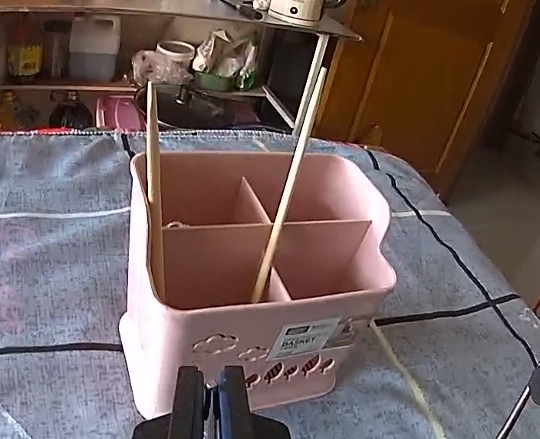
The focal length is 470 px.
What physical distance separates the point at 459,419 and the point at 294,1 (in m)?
1.142

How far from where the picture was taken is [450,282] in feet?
1.574

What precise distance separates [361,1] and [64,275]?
4.326 feet

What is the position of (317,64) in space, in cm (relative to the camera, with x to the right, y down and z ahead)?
(14.7, -45.4, 132.7)

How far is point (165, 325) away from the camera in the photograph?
0.223 meters

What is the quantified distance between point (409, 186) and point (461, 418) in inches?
14.14

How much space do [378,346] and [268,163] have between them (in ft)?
0.606

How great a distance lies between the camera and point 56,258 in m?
0.358

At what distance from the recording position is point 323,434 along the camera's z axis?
30.0cm

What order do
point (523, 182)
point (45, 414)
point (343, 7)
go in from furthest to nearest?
point (523, 182)
point (343, 7)
point (45, 414)

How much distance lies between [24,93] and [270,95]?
83.7 cm

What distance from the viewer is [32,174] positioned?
1.460 ft

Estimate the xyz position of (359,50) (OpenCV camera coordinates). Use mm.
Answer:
(301, -553, 1461)

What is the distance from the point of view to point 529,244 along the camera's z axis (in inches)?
87.40

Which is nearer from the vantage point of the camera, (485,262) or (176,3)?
(485,262)

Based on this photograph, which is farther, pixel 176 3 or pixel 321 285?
pixel 176 3

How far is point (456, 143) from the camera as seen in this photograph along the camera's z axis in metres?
1.898

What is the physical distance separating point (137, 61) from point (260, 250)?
1.361m

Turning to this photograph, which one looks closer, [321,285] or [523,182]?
[321,285]

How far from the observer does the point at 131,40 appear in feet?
4.854

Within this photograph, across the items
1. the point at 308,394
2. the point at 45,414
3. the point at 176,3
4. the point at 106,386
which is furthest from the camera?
the point at 176,3

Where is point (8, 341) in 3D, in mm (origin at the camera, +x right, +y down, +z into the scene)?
(-183, 84, 286)

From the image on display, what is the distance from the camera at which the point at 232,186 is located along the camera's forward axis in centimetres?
29.6
